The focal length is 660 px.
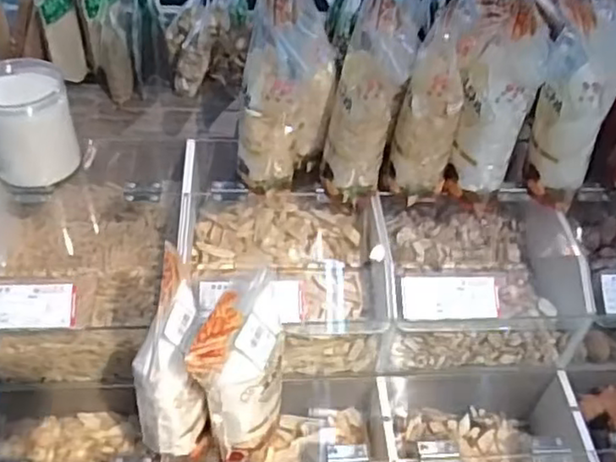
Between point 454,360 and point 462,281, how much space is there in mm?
95

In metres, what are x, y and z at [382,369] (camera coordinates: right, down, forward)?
(0.076, 0.142, 0.673)

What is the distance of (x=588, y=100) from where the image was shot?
0.597 m

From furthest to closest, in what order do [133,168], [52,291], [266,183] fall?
[133,168]
[266,183]
[52,291]

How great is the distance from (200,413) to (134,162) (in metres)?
0.401

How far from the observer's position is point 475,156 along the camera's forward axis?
645mm

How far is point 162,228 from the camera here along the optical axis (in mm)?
763

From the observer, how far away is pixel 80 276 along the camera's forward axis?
71.6 cm

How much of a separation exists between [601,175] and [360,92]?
325 mm

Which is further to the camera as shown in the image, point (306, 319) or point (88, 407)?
point (88, 407)

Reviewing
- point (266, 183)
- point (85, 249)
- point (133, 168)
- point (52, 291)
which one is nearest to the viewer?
point (52, 291)

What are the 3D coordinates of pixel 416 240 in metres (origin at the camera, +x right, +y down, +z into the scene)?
(0.123, 0.011, 0.740)

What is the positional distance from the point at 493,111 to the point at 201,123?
33.4 centimetres

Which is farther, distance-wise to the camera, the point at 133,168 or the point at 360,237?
the point at 133,168

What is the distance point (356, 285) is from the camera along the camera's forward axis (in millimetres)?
687

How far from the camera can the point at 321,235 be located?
70.9cm

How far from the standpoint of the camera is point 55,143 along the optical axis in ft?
2.177

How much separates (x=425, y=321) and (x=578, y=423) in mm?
197

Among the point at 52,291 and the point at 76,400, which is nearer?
the point at 52,291

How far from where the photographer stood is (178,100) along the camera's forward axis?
0.795 metres

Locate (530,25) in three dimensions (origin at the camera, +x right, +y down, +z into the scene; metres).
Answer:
(0.201, -0.186, 0.590)

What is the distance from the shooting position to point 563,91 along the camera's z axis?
0.616m

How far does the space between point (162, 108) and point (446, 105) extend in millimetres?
347
